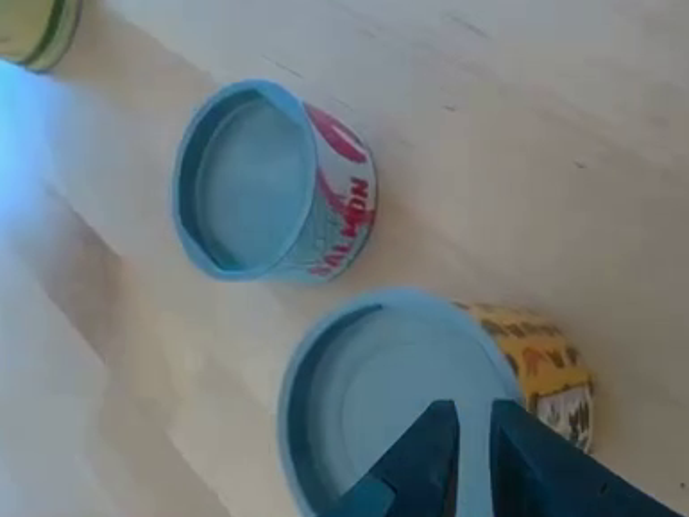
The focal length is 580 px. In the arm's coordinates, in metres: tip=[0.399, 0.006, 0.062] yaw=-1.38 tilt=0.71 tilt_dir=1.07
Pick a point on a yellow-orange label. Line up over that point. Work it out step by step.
Yellow-orange label: pixel (544, 360)
Going straight down, the gripper lands at: (566, 409)
Error right in the image ≈ 0.001 m
Error up in the image ≈ 0.013 m
Image right, in the arm's axes = (cos(yaw), sin(yaw)) = (cos(-1.38), sin(-1.38)) = (0.190, -0.982)
Image up, in the arm's axes = (-sin(yaw), cos(yaw)) = (0.982, 0.190)
Move = error right · image right + error up · image up = 0.001 · (0.190, -0.982) + 0.013 · (0.982, 0.190) = (0.013, 0.001) m
Target = tip + move = (0.399, 0.006) + (0.013, 0.001) = (0.412, 0.007) m
Distance to move = √(0.013² + 0.001²) = 0.013 m
Already lined up (within 0.02 m)? 0.013 < 0.02, so yes
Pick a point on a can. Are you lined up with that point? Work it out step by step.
Can: pixel (274, 177)
Going straight down, the gripper lands at: (566, 409)
Error right in the image ≈ -0.088 m
Error up in the image ≈ 0.073 m
Image right, in the arm's axes = (cos(yaw), sin(yaw)) = (cos(-1.38), sin(-1.38)) = (0.190, -0.982)
Image up, in the arm's axes = (-sin(yaw), cos(yaw)) = (0.982, 0.190)
Move = error right · image right + error up · image up = -0.088 · (0.190, -0.982) + 0.073 · (0.982, 0.190) = (0.055, 0.100) m
Target = tip + move = (0.399, 0.006) + (0.055, 0.100) = (0.454, 0.106) m
Distance to move = √(0.055² + 0.100²) = 0.114 m
Lined up (within 0.02 m)? 0.114 ≥ 0.02, so no
